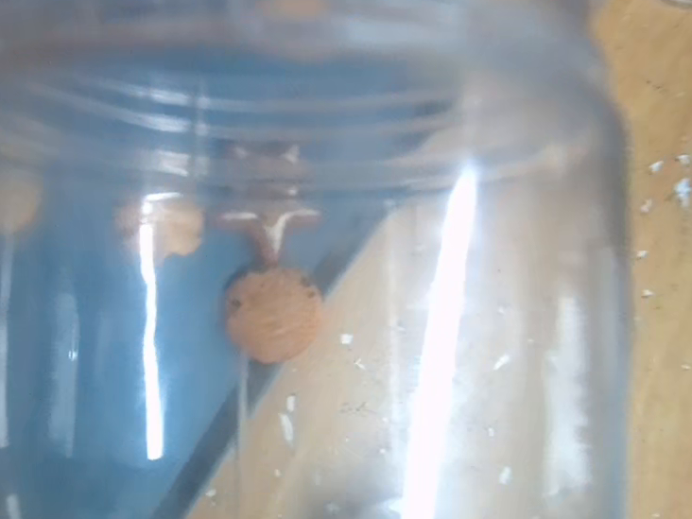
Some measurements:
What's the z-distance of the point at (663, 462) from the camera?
Roughly 34.5 centimeters.
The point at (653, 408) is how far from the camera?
34.4 centimeters from the camera.
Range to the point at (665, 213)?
About 34.8 centimeters from the camera.
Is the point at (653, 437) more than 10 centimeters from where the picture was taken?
Yes.
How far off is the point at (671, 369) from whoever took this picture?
Roughly 34.7 centimeters from the viewpoint.
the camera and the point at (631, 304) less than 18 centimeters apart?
No.
